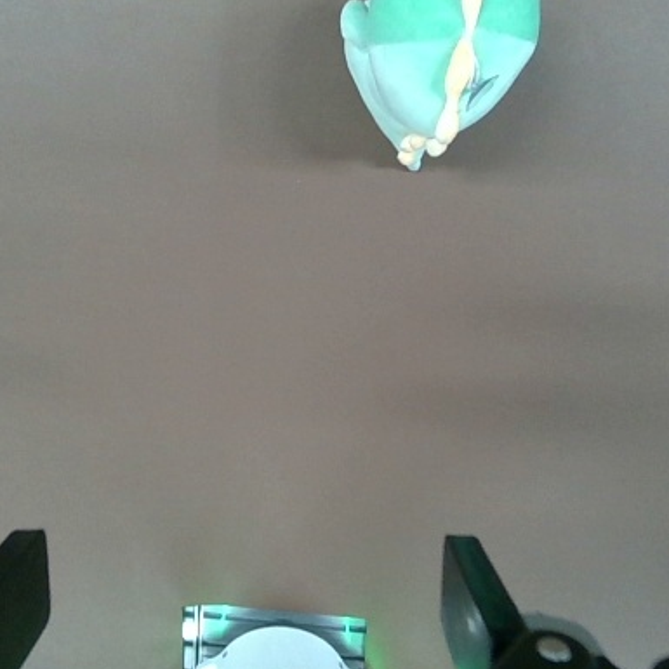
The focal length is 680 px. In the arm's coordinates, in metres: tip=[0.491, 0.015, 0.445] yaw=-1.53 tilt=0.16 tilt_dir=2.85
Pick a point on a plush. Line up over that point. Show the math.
Plush: at (440, 39)
Where the gripper would land: (304, 242)
Offset right in the picture: about 0.083 m
Offset up in the picture: about 0.147 m
Picture right, in the arm's axes = (cos(yaw), sin(yaw)) = (cos(-1.53), sin(-1.53)) = (0.041, -0.999)
Picture up, in the arm's axes = (-sin(yaw), cos(yaw)) = (0.999, 0.041)
Move = offset right * picture right + offset up * picture up = 0.083 * (0.041, -0.999) + 0.147 * (0.999, 0.041) = (0.150, -0.077) m
New position = tip + move = (0.491, 0.015) + (0.150, -0.077) = (0.641, -0.062) m
Distance to move = sqrt(0.150^2 + (-0.077)^2) = 0.169 m
Already lined up (within 0.02 m)? 0.169 >= 0.02, so no
